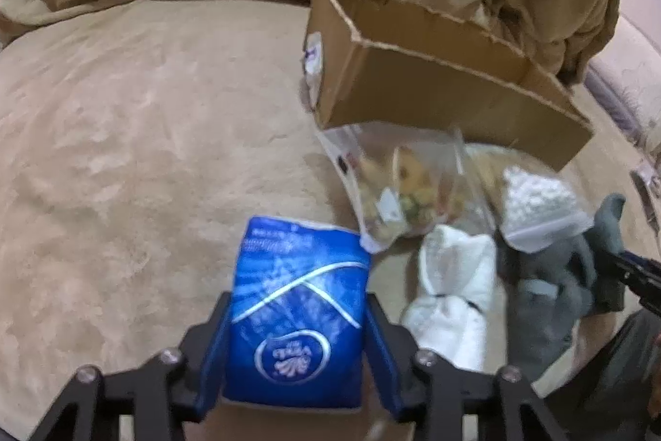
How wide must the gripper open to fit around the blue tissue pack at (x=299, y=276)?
1.9in
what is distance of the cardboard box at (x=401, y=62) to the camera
4.6in
